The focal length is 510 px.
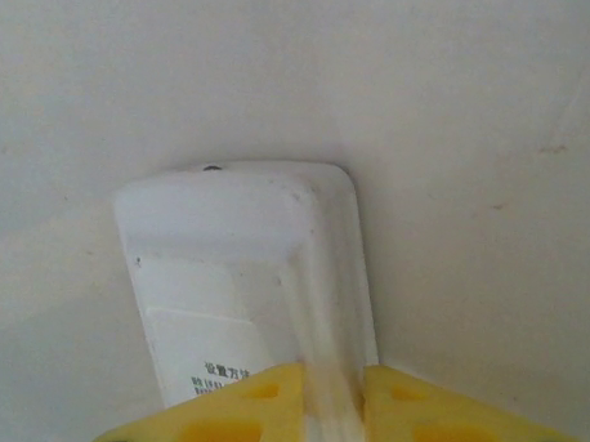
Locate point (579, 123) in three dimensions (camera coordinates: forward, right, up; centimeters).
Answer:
(6.7, 3.9, 1.4)

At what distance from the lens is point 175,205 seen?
9.4cm

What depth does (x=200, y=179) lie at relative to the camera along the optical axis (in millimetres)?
91

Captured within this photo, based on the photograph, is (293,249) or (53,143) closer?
(293,249)

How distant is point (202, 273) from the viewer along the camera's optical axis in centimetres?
9.3

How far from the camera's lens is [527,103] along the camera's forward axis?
0.230ft

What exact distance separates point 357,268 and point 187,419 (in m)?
0.04

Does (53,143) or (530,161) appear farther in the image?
(53,143)

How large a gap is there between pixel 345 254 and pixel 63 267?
0.11 metres

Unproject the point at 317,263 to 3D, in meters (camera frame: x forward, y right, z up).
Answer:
(0.080, 0.004, -0.007)

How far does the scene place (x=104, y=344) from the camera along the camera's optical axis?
0.526 feet

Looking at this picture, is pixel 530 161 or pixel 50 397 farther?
pixel 50 397

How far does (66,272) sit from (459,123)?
0.13m

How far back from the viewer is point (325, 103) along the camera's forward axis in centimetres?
8.9

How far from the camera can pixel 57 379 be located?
0.19 m

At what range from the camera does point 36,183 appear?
0.497 feet

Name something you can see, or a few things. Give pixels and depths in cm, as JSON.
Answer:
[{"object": "remote control", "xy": [244, 248], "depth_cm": 8.5}]

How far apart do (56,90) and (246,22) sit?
2.56 inches
